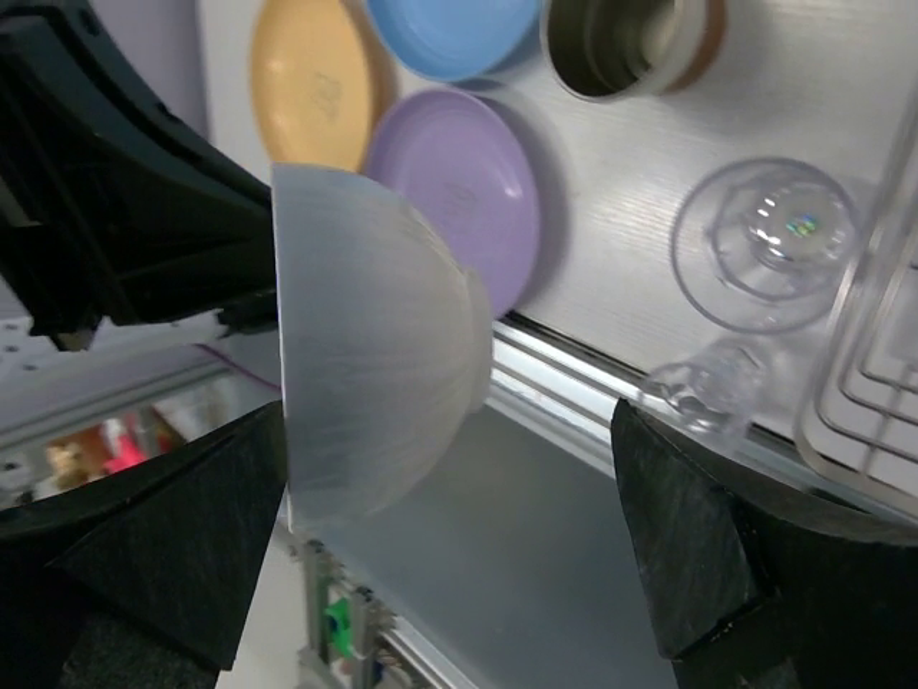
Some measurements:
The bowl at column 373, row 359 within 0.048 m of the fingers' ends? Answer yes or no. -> yes
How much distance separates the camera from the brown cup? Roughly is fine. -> 0.35 m
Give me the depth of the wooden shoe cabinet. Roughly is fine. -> I don't see any wooden shoe cabinet in this image.
